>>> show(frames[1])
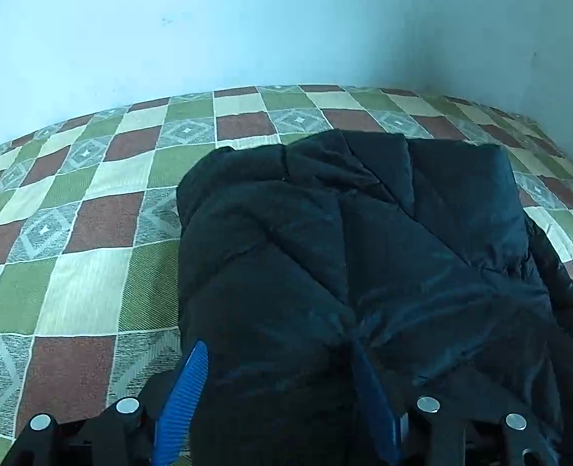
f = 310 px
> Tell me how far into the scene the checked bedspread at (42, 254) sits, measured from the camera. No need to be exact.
30 centimetres
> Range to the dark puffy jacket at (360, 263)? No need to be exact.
16 centimetres
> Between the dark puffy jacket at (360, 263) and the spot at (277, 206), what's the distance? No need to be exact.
6 centimetres
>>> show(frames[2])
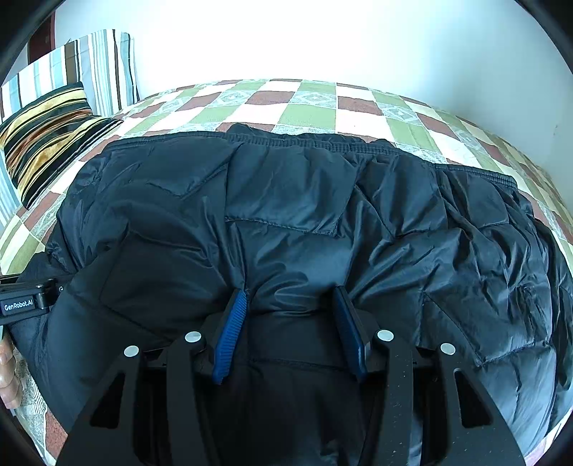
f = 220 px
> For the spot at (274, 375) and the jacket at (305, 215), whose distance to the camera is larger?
the jacket at (305, 215)
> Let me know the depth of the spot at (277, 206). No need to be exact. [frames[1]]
19 centimetres
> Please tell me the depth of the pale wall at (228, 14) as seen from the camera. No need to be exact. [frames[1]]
60 centimetres
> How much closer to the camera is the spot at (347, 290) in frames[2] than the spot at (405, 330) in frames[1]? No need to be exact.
2 centimetres
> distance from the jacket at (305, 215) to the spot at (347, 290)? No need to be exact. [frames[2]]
5 centimetres
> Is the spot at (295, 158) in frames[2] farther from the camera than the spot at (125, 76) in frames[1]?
nope
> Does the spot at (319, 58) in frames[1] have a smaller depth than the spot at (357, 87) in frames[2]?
nope
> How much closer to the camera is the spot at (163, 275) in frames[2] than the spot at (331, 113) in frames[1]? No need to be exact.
47 centimetres
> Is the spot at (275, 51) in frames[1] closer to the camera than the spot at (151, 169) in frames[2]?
nope
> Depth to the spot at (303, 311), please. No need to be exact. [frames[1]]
14 centimetres
